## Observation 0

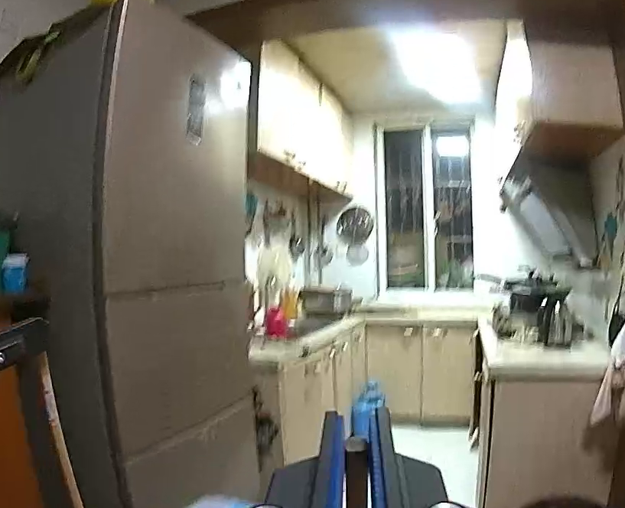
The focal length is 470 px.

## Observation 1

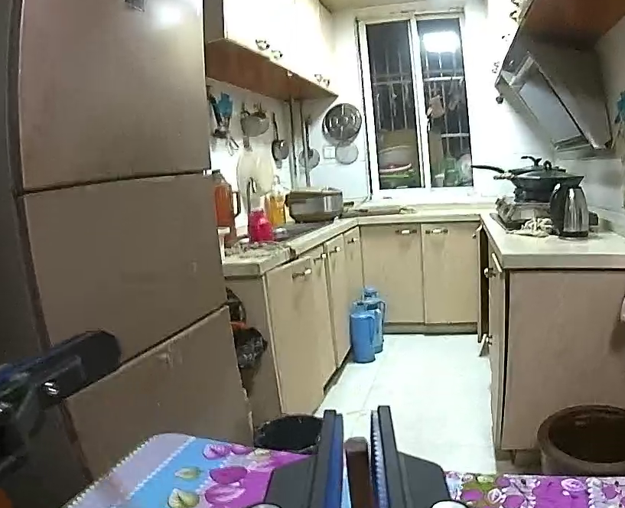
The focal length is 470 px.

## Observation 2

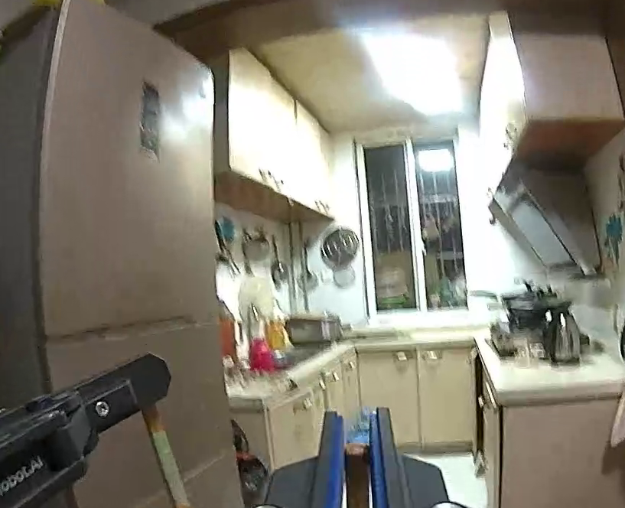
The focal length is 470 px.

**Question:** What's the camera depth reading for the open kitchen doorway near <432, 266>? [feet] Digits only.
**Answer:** 11.5

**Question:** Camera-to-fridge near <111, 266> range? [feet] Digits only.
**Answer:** 2.9

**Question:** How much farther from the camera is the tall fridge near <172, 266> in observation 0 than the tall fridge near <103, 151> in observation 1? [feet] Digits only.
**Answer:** 0.9

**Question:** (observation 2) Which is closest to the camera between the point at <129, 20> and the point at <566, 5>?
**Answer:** point at <129, 20>

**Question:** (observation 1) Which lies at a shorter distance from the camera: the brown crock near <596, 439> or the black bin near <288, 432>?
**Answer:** brown crock

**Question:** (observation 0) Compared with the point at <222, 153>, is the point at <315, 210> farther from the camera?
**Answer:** yes

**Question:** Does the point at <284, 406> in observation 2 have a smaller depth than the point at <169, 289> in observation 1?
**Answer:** no

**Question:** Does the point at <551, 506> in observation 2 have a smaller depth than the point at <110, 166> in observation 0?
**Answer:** no

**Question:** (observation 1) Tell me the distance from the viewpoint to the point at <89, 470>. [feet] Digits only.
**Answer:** 2.5

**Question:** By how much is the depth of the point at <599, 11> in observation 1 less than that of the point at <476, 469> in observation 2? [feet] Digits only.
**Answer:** 3.8

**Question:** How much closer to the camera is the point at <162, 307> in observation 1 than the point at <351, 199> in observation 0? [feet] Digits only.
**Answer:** 8.7

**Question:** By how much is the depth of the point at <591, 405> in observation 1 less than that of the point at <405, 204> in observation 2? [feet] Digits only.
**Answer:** 7.3

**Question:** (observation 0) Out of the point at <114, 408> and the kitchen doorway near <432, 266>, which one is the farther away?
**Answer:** kitchen doorway near <432, 266>

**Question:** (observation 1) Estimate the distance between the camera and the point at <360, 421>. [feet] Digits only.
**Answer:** 6.6

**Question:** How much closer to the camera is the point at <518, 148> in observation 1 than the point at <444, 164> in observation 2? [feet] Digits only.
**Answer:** 1.6

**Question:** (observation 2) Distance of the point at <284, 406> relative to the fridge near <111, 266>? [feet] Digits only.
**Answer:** 3.6

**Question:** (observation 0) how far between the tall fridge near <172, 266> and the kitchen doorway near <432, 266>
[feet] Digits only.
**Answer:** 9.3

